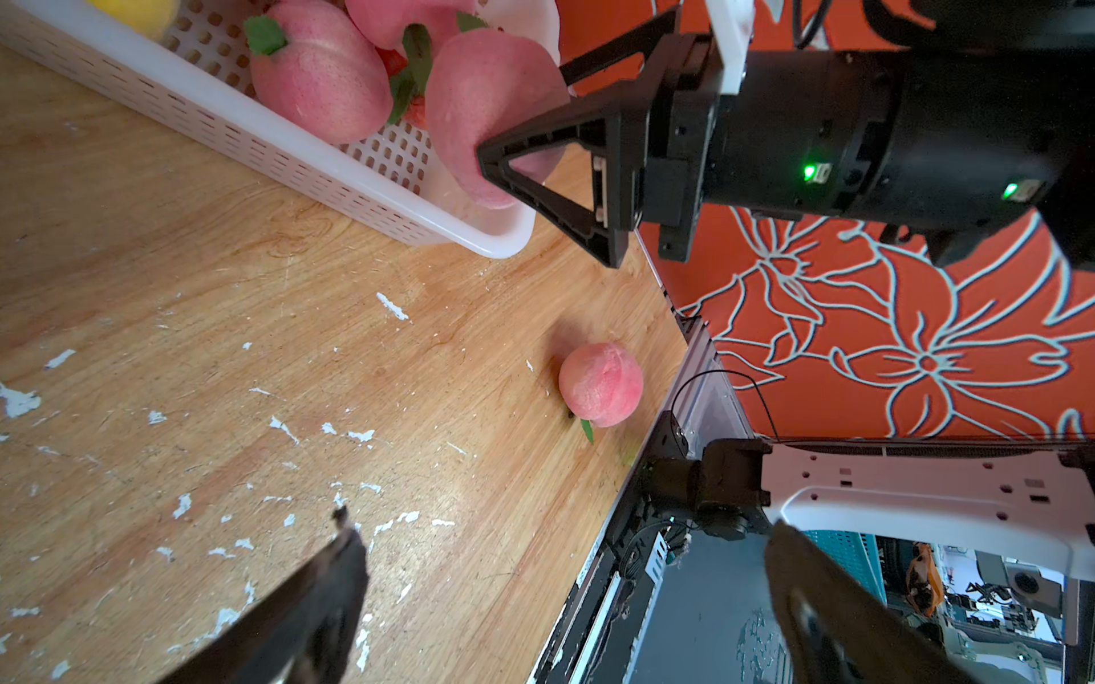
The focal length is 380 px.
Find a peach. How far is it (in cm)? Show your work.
Location: (599, 374)
Edges: (578, 348), (625, 418)
Size in the image = sqrt((625 - 578)^2 + (418 - 348)^2) = 84 px
Real size: about 7.8 cm
Depth = focal length * real size / size in the image = 380 * 7.8 / 84 = 35.3 cm
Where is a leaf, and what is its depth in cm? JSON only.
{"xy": [264, 32], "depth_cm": 20.2}
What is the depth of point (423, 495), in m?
0.28
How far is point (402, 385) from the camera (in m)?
0.29
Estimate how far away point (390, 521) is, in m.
0.26
